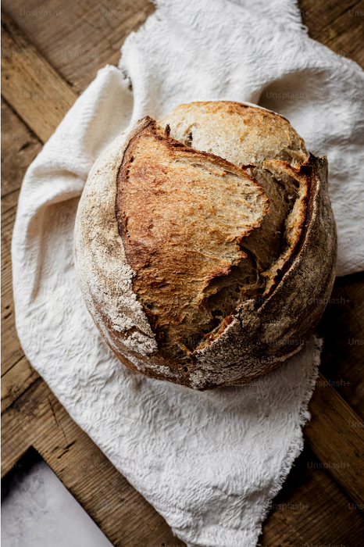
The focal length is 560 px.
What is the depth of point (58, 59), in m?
0.592
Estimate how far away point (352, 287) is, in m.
0.554
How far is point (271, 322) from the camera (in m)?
0.431
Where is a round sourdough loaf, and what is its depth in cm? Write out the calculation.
Position in the image: (206, 244)
Edges: (183, 384), (230, 103)
Span in pixels = √((230 − 183)² + (384 − 103)²) = 285 px
Actual span ≈ 22.0 cm
Depth = focal length × actual span / span in pixels = 560 × 22.0 / 285 = 43.2 cm
